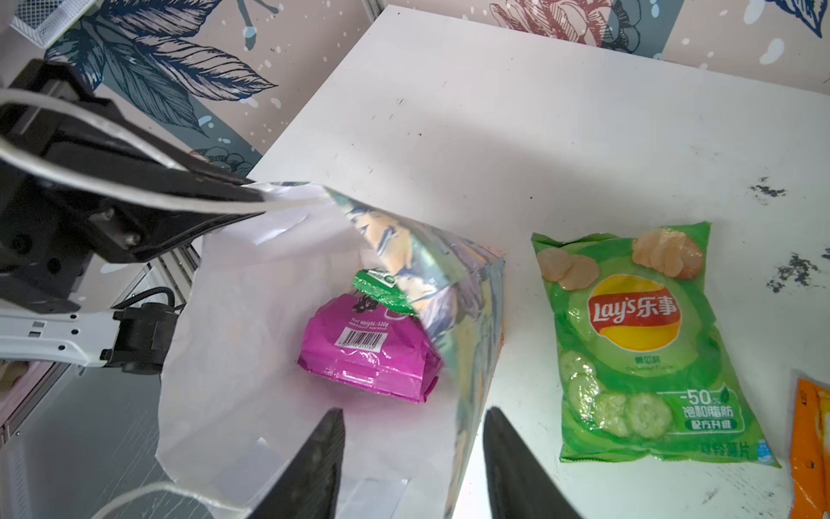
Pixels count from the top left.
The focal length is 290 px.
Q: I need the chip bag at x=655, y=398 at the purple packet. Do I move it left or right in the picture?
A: left
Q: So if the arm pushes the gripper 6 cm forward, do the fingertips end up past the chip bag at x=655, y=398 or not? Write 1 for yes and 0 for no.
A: 0
